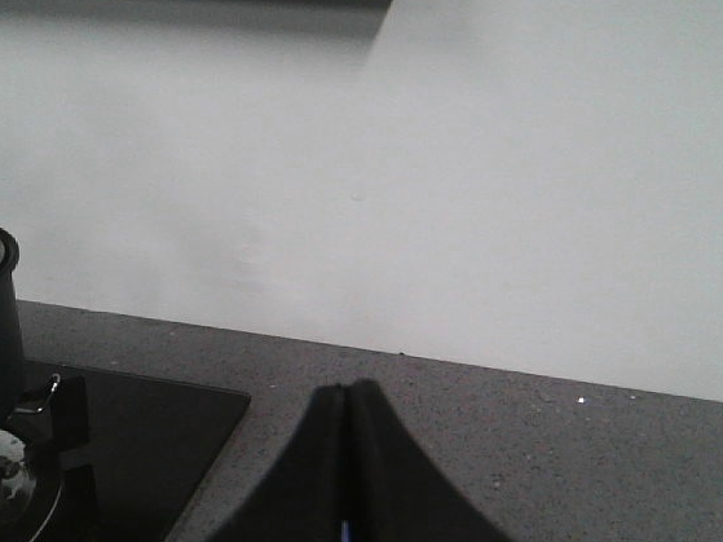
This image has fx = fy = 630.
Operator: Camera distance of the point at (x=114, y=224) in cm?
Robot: 56.0cm
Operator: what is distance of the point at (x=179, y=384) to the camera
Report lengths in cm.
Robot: 48.3cm
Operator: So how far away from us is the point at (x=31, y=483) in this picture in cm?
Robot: 36.7cm
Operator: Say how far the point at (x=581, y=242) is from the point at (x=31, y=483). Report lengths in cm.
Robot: 41.5cm
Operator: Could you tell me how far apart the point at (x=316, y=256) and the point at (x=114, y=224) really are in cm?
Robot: 18.4cm
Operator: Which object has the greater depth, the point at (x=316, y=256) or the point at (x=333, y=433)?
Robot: the point at (x=316, y=256)
